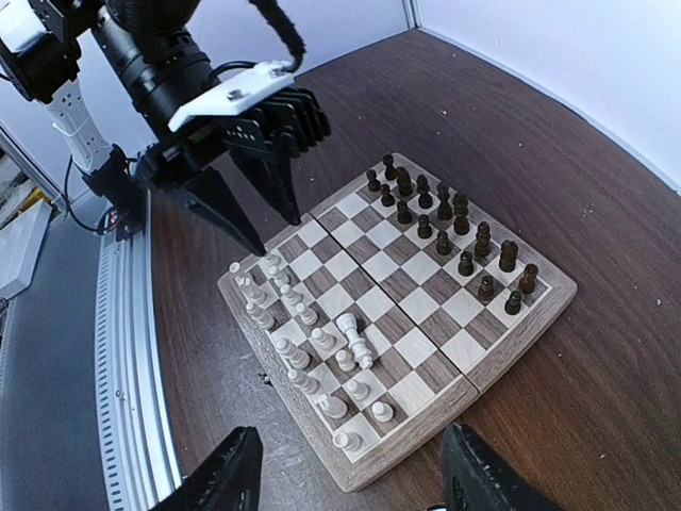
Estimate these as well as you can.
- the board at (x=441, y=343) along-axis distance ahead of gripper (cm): 19
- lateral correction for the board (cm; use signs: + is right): 8
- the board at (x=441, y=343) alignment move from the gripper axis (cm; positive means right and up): 8, -11
